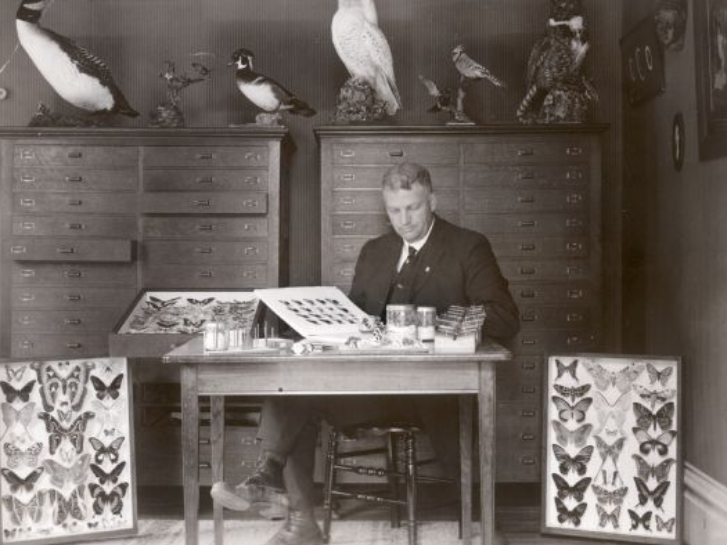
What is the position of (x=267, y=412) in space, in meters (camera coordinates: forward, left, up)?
(3.64, 0.41, -0.60)

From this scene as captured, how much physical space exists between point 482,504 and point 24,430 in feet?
6.82

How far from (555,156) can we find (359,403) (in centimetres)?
191

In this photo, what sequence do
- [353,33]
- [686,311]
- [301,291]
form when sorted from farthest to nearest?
1. [353,33]
2. [686,311]
3. [301,291]

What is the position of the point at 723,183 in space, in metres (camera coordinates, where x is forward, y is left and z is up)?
(3.62, -1.52, 0.38)

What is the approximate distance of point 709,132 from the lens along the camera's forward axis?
3.73m

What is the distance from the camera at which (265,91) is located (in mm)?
5017

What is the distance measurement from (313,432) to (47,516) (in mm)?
1256

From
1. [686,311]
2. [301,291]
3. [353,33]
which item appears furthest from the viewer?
[353,33]

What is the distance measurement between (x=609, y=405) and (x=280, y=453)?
1.54 meters

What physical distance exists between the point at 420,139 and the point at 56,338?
92.2 inches

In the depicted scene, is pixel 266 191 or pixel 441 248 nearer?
pixel 441 248

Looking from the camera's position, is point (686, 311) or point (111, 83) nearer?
point (686, 311)

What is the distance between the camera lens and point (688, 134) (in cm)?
415

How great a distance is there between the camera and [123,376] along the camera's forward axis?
400 cm

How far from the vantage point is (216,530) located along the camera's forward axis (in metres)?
3.46

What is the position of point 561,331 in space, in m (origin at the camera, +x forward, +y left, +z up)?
(4.81, -1.11, -0.33)

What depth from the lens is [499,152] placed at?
483 cm

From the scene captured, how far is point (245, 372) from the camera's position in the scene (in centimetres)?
305

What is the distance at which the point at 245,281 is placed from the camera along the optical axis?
4850 mm

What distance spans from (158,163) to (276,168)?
67 centimetres

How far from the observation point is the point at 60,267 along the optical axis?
484cm

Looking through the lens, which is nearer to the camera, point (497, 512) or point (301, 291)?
point (301, 291)
